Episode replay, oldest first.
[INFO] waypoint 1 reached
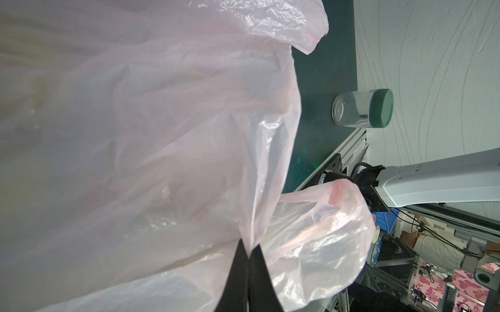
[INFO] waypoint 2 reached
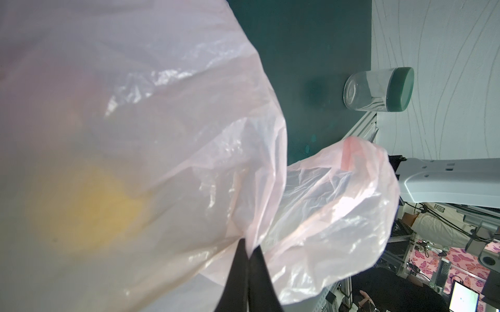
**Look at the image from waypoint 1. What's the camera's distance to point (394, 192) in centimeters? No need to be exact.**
31 centimeters

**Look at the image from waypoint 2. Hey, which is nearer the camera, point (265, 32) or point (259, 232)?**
point (259, 232)

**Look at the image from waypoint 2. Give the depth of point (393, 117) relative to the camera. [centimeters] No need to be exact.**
56 centimeters

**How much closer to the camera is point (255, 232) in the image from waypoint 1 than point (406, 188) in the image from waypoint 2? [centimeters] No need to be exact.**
23 centimeters

